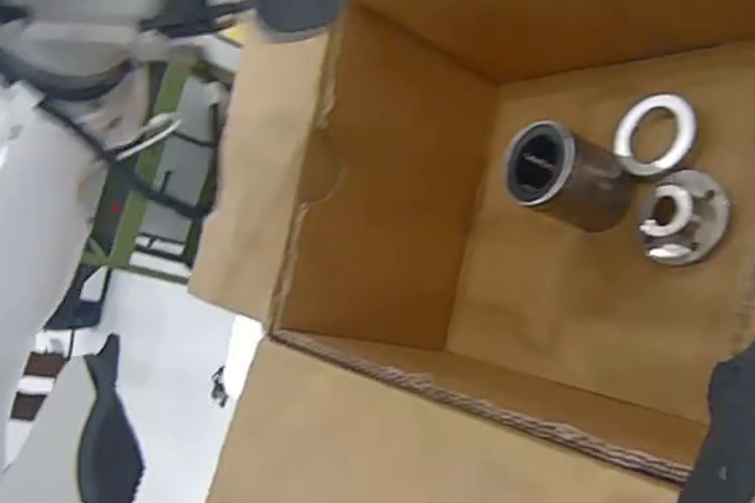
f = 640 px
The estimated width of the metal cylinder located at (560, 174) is 1.9 inches.
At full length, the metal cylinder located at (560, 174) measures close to 3.3 inches.
